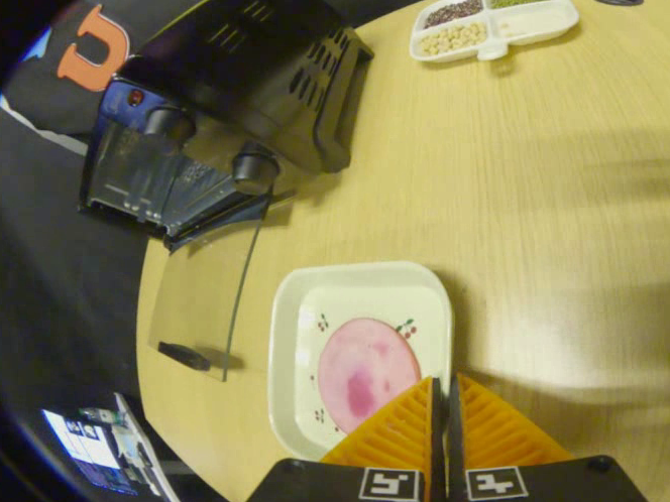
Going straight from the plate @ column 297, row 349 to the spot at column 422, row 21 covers 395 mm.
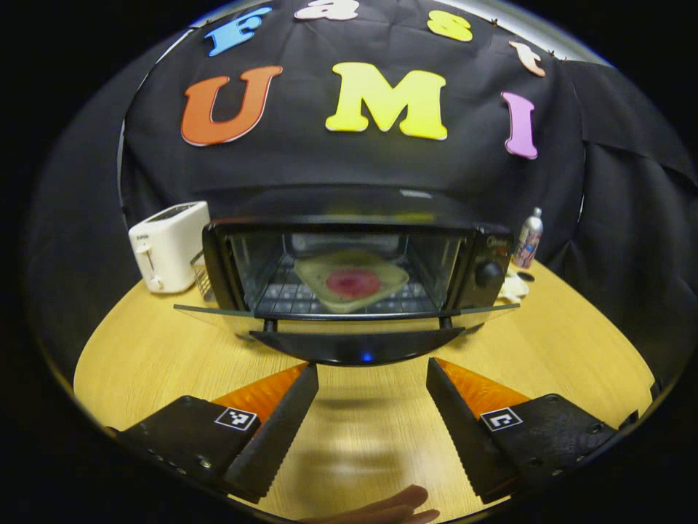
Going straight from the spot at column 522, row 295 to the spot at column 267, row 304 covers 461 mm.
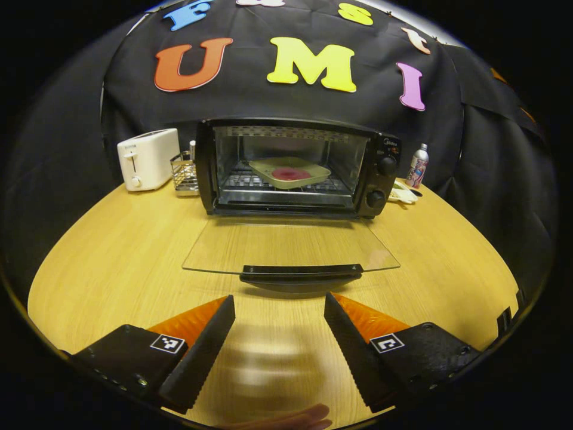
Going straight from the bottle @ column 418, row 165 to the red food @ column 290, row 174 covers 467 mm.
